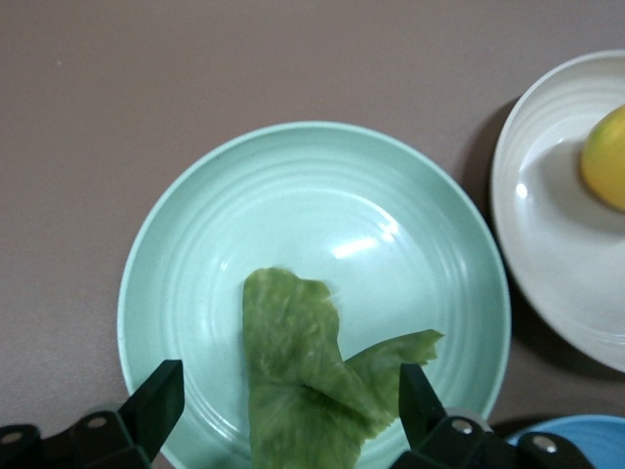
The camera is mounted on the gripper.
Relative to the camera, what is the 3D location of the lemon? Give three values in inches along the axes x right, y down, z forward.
6.5, -2.1, 8.4
